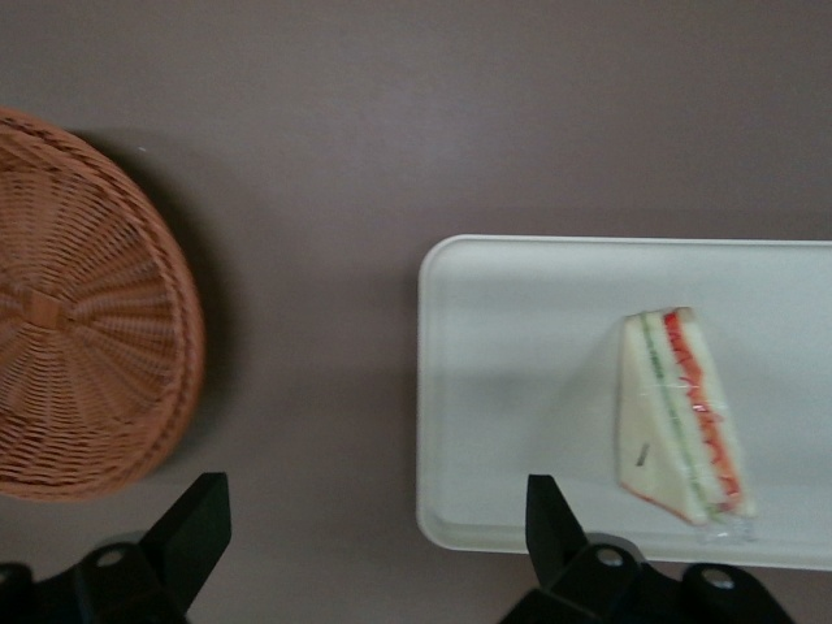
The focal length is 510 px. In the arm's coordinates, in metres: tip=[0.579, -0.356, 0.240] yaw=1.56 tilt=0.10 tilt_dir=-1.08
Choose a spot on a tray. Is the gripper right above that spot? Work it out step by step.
Tray: at (521, 312)
Spot straight below the gripper: (426, 325)
Gap right in the picture: about 0.072 m
Gap up in the picture: about 0.009 m
Picture right, in the arm's axes = (cos(yaw), sin(yaw)) = (cos(1.56), sin(1.56)) = (0.011, 1.000)
Picture up, in the arm's axes = (-sin(yaw), cos(yaw)) = (-1.000, 0.011)
Move = gap right * picture right + gap up * picture up = 0.072 * (0.011, 1.000) + 0.009 * (-1.000, 0.011) = (-0.008, 0.072) m
Target = tip + move = (0.579, -0.356) + (-0.008, 0.072) = (0.571, -0.284) m
Distance to move = sqrt((-0.008)^2 + 0.072^2) = 0.072 m
Lined up (within 0.02 m)? 0.072 >= 0.02, so no
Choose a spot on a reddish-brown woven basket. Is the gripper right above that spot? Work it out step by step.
Reddish-brown woven basket: at (102, 337)
Spot straight below the gripper: (426, 325)
Gap right in the picture: about -0.259 m
Gap up in the picture: about -0.010 m
Picture right, in the arm's axes = (cos(yaw), sin(yaw)) = (cos(1.56), sin(1.56)) = (0.011, 1.000)
Picture up, in the arm's axes = (-sin(yaw), cos(yaw)) = (-1.000, 0.011)
Move = gap right * picture right + gap up * picture up = -0.259 * (0.011, 1.000) + (-0.010) * (-1.000, 0.011) = (0.007, -0.259) m
Target = tip + move = (0.579, -0.356) + (0.007, -0.259) = (0.586, -0.615) m
Distance to move = sqrt(0.007^2 + (-0.259)^2) = 0.259 m
Lined up (within 0.02 m)? 0.259 >= 0.02, so no
